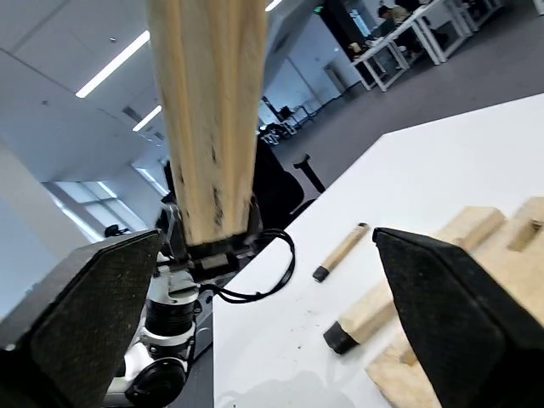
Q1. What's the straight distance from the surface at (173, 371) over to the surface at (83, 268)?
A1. approximately 30.9 centimetres

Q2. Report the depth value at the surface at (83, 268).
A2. approximately 6.2 centimetres

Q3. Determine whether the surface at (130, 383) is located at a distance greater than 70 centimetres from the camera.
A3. nope

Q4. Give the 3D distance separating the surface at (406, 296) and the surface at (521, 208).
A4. approximately 27.6 centimetres

